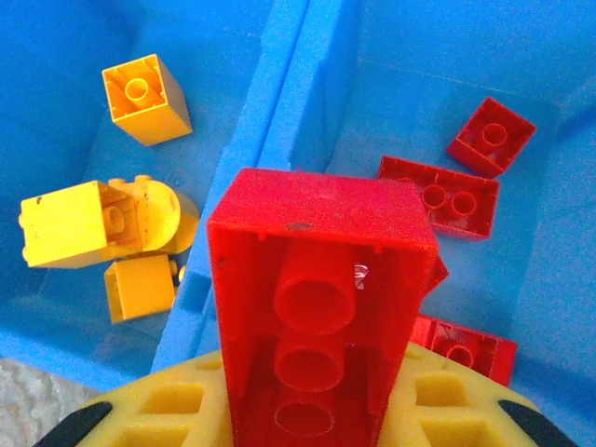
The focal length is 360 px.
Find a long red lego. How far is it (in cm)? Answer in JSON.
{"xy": [315, 340], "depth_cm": 6.0}
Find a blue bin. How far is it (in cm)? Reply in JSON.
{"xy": [226, 50], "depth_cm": 24.2}
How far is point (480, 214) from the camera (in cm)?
19.8
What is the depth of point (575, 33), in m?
0.170
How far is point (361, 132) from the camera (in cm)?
22.5
